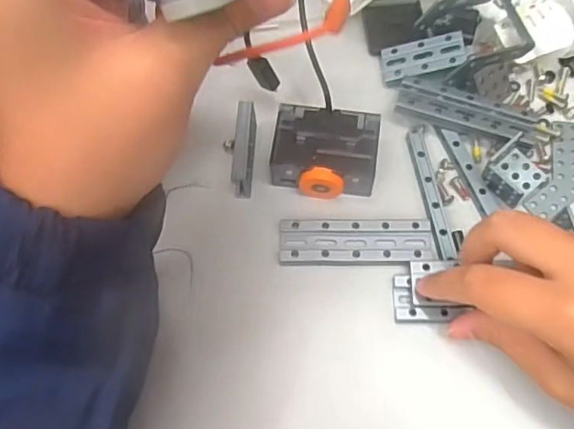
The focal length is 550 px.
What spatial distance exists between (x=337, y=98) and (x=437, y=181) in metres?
0.080

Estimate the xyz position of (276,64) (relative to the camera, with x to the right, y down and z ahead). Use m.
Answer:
(-0.006, -0.092, 0.339)

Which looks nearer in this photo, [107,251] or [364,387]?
[107,251]

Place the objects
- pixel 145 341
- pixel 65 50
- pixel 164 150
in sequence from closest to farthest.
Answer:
1. pixel 65 50
2. pixel 164 150
3. pixel 145 341

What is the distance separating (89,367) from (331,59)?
0.771 ft

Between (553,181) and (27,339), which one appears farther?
(553,181)

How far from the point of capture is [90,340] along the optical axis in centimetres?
18.6

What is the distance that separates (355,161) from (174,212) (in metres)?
0.101

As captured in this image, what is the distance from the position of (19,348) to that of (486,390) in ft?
0.670

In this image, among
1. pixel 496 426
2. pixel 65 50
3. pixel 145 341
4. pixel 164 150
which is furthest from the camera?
pixel 496 426

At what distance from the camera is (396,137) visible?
316 mm

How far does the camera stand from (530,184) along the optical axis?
0.296 m

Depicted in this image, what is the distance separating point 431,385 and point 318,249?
88 millimetres

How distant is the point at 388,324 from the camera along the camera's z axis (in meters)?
0.274

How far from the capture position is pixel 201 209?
301mm

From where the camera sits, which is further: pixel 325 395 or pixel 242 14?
pixel 325 395

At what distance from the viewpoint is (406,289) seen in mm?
275

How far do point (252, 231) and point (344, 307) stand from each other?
65 millimetres

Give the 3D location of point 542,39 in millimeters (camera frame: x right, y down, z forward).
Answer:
(148, -101, 313)

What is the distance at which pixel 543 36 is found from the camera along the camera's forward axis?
313mm

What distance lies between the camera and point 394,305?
275 mm

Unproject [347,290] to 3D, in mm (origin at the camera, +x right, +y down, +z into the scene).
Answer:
(31, 39, 280)

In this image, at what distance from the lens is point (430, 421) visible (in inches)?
10.18
